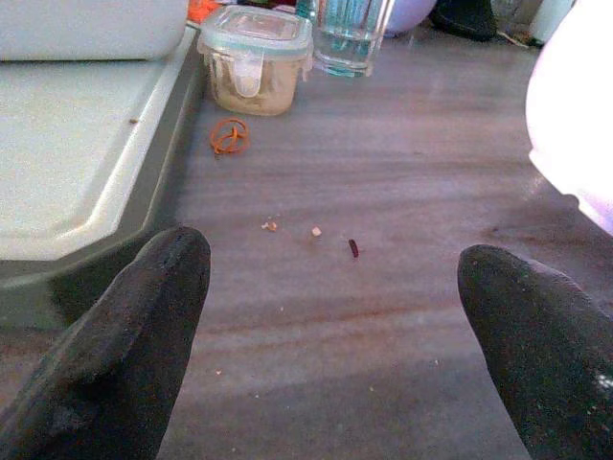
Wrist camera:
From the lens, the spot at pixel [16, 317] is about 10.1 centimetres away.
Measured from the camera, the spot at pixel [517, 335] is 7.5 centimetres away.
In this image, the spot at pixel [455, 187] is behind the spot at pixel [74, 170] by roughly 7.4 centimetres.
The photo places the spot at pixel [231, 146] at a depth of 20.5 centimetres.
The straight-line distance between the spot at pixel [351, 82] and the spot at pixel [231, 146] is 16.0 centimetres.
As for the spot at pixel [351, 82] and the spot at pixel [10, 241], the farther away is the spot at pixel [351, 82].
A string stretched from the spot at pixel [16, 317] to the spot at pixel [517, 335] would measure 12.1 centimetres.
